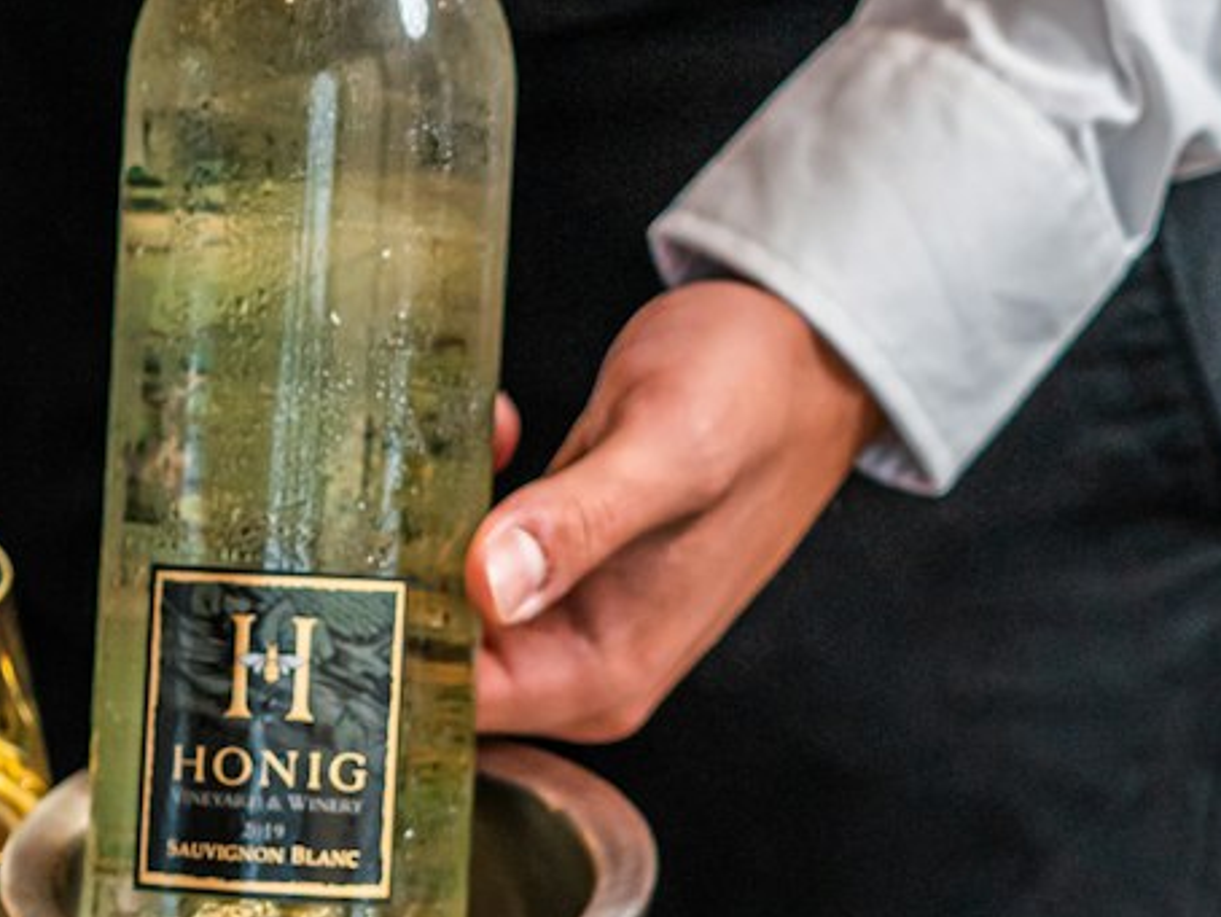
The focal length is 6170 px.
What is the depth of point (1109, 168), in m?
1.295
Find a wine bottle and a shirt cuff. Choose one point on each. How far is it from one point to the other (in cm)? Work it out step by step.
Wine bottle: at (299, 375), depth ≈ 111.2 cm
Shirt cuff: at (910, 235), depth ≈ 126.4 cm
Offset across the image ≈ 14.0 cm
Depth offset = 126.4 - 111.2 = 15.2 cm
Total distance = sqrt(offset across the image^2 + depth offset^2) = sqrt(14.0^2 + 15.2^2) = 20.7 cm
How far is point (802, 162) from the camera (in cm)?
126.9
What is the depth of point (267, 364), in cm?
111.2
